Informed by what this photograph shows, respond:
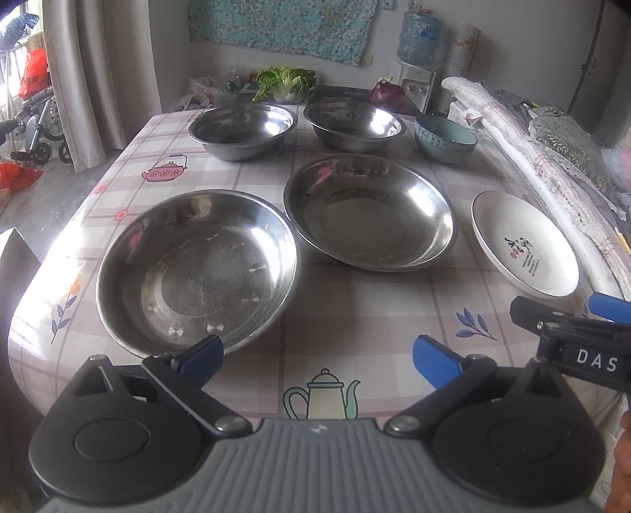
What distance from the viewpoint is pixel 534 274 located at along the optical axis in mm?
302

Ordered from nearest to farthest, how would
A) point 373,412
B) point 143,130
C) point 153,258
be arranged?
point 373,412
point 153,258
point 143,130

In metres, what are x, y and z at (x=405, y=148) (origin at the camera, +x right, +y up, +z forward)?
(0.151, 0.208, 0.469)

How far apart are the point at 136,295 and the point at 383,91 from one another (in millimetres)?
723

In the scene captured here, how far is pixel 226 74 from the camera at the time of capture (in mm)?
1691

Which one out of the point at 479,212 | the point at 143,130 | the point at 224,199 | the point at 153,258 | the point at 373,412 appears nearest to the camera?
the point at 373,412

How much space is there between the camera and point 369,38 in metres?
1.574

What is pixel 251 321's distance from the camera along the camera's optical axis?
241mm

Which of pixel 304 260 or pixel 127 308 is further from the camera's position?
pixel 304 260

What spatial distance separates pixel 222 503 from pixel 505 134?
0.768 meters

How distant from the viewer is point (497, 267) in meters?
0.284

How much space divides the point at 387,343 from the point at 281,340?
0.299 ft

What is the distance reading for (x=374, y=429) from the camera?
0.058 m

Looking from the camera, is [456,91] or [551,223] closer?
[551,223]

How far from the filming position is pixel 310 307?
0.860 ft

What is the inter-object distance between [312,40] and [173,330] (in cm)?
211.4

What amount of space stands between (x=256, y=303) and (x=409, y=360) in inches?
5.59

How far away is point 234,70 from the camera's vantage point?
5.629 feet

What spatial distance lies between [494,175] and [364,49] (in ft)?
5.972

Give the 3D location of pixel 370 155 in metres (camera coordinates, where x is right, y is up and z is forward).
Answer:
(0.069, 0.150, 0.368)

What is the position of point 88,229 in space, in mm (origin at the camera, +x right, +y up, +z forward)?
(-308, 53, 302)

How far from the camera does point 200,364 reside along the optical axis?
0.340 ft

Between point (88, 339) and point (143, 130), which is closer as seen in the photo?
point (88, 339)
